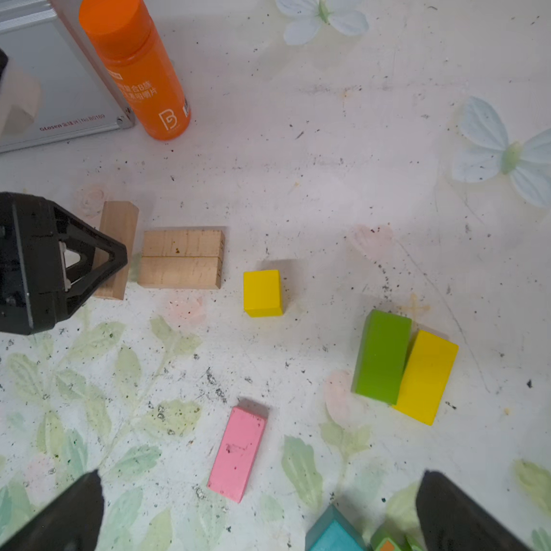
### What does the pink plank measure across?
[A] 4.5 centimeters
[B] 2.8 centimeters
B

### Give me the depth of the pink plank.
[A] 14.2 centimeters
[B] 25.1 centimeters
[C] 44.3 centimeters
B

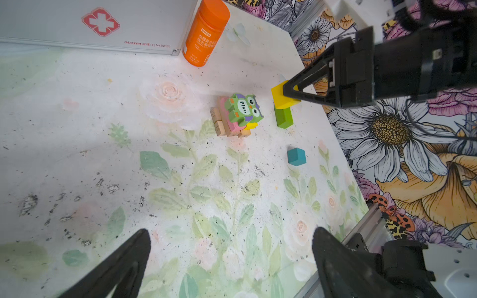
### What does the teal cube measure across?
[A] 8.4 centimeters
[B] 2.0 centimeters
[C] 4.1 centimeters
[D] 17.1 centimeters
C

### Give me the depth of the teal cube.
[A] 4.4 centimeters
[B] 39.7 centimeters
[C] 19.1 centimeters
[D] 9.2 centimeters
B

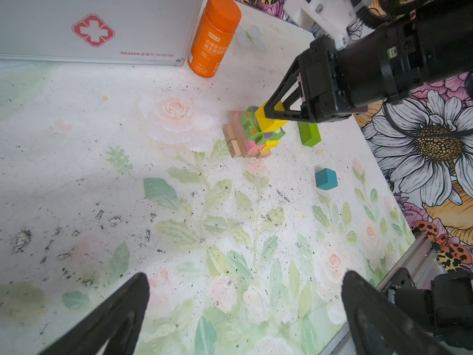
### Give me the depth of the worktop.
[A] 80.1 centimeters
[B] 26.4 centimeters
[C] 46.0 centimeters
B

